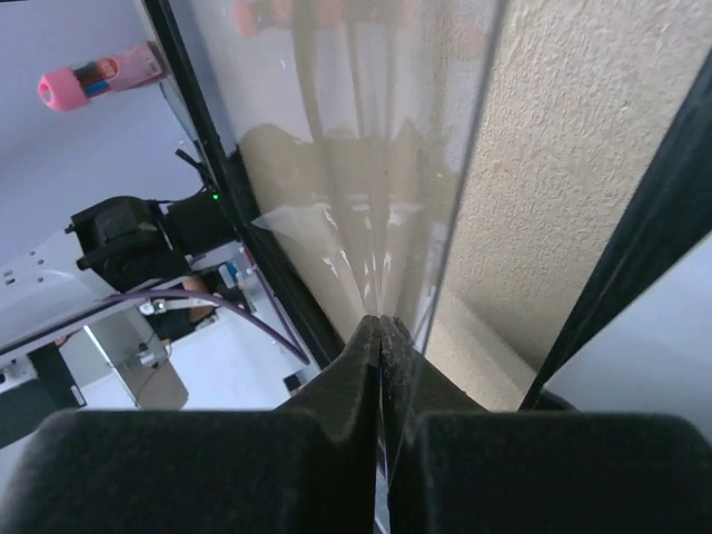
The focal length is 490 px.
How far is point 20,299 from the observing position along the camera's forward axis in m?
0.458

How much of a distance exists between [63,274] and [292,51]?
37.7 centimetres

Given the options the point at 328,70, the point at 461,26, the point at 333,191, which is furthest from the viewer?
the point at 333,191

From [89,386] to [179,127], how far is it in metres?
0.829

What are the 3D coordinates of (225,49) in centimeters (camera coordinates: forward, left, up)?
(28.0, 7.4, 12.3)

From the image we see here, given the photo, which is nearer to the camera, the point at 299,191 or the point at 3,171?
the point at 299,191

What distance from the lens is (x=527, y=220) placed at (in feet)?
0.323

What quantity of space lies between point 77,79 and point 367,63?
21.01 inches

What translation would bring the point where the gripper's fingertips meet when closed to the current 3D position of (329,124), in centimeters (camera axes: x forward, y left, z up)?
(4.0, 1.8, 7.3)

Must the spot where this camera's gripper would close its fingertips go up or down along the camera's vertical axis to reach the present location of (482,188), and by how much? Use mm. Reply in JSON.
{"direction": "up", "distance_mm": 36}

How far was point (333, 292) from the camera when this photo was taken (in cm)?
32.0

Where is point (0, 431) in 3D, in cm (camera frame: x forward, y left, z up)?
(119.6, 85.0, -39.4)

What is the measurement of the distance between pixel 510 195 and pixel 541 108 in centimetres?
2.3

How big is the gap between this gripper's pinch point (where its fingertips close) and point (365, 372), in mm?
53

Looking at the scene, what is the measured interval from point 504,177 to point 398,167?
5.3 cm

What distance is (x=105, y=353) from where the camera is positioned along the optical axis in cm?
126.8

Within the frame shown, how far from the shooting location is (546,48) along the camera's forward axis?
0.245 feet

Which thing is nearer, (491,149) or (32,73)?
(491,149)

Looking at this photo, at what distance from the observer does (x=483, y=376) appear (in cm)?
15.7

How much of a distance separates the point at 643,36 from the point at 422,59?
5.8 centimetres

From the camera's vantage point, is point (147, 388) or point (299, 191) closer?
point (299, 191)

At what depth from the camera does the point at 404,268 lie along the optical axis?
177 mm

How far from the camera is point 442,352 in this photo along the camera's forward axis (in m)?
0.182

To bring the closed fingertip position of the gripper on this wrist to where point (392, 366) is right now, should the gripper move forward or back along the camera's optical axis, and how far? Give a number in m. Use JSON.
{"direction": "back", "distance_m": 0.049}

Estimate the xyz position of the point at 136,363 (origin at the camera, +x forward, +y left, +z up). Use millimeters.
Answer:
(1322, 585, -258)

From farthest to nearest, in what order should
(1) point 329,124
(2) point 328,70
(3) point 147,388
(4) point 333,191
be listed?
(3) point 147,388 > (4) point 333,191 > (1) point 329,124 > (2) point 328,70

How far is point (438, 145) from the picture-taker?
0.120 m
